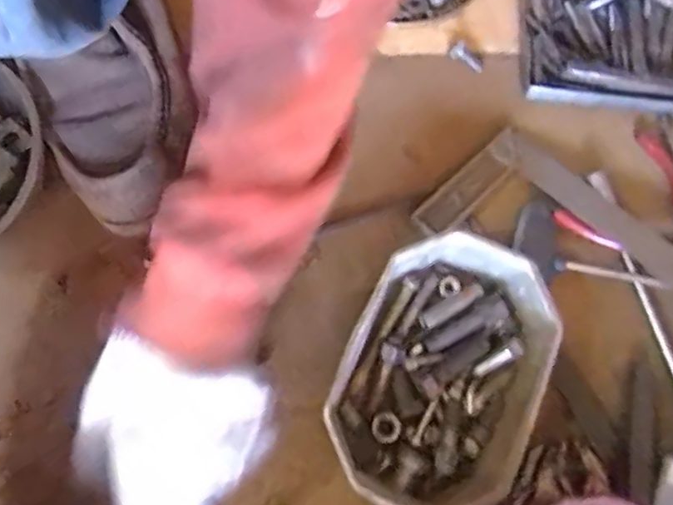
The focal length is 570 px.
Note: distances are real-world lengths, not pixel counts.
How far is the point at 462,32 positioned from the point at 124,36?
28.2cm

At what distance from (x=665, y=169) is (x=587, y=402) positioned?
200 millimetres

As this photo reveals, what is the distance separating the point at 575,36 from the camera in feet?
1.61

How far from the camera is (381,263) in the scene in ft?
1.46

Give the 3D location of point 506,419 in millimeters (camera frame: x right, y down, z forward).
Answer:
(118, 116, 398)

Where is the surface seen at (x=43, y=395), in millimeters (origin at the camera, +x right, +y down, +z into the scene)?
(-215, 105, 420)

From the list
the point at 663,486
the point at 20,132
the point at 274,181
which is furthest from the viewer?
the point at 20,132

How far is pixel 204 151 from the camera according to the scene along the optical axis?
1.015 ft

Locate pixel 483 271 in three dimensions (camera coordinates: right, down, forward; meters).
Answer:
(0.110, 0.014, 0.428)

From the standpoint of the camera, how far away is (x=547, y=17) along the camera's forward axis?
19.64 inches

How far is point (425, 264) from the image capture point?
0.43 meters

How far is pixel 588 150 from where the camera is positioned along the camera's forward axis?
0.47m

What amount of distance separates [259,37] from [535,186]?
0.27 metres

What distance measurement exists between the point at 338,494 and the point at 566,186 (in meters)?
0.29

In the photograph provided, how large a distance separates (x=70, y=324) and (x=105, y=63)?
196 mm

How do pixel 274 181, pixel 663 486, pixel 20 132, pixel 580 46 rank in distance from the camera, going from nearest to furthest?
pixel 274 181 → pixel 663 486 → pixel 20 132 → pixel 580 46

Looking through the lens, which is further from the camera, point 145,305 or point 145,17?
point 145,17

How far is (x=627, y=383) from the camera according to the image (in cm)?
42.4

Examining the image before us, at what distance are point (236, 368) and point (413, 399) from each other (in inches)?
5.87

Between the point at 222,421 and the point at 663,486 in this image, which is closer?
the point at 222,421

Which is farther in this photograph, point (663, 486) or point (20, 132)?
point (20, 132)

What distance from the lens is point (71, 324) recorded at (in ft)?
1.42

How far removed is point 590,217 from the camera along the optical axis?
1.460 ft
